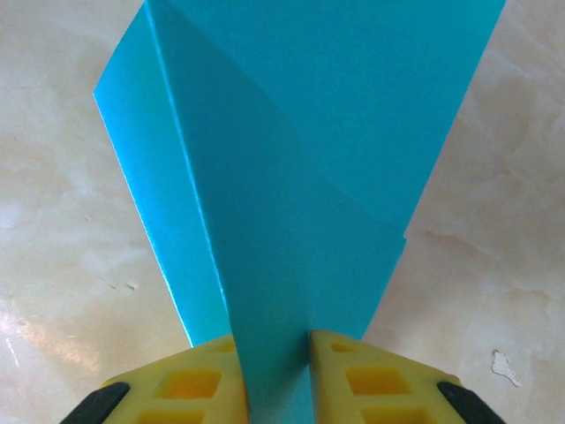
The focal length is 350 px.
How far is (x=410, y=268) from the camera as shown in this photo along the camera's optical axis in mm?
112

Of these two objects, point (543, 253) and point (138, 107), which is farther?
point (543, 253)

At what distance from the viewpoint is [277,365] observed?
8.2cm

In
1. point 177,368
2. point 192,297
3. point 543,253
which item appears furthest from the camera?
point 543,253

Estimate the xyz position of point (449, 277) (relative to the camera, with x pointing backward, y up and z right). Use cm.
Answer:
(-11.5, -2.1, 5.6)

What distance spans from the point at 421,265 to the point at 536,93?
0.076m

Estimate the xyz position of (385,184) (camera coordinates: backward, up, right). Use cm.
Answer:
(-10.4, 0.9, 3.1)

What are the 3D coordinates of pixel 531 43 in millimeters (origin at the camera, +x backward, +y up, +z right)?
(-122, 61, 88)

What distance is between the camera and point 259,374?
0.078 m

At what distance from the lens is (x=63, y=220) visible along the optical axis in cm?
8.8

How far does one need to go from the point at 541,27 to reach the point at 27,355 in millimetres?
190

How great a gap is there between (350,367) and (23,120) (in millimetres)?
97

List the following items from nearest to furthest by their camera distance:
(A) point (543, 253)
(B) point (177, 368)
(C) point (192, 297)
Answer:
(B) point (177, 368) < (C) point (192, 297) < (A) point (543, 253)

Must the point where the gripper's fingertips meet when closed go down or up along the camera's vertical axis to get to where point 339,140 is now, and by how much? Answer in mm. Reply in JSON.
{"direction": "up", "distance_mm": 56}

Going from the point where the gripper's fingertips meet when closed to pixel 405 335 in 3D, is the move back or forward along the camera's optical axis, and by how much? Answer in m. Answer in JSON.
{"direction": "forward", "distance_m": 0.018}

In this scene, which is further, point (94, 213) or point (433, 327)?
point (433, 327)

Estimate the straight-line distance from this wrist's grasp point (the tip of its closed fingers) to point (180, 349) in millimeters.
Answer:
29

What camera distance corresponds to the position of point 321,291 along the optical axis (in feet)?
0.299

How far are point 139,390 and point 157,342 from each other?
0.109 ft

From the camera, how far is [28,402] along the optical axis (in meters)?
0.087

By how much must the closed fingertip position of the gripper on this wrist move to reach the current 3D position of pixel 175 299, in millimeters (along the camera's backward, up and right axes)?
(-2, 12, -30)

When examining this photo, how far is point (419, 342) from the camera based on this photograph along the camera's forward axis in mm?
113

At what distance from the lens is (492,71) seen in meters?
0.118

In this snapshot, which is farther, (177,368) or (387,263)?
(387,263)

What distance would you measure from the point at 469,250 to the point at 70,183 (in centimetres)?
12.3

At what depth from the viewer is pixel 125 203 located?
9.2 cm
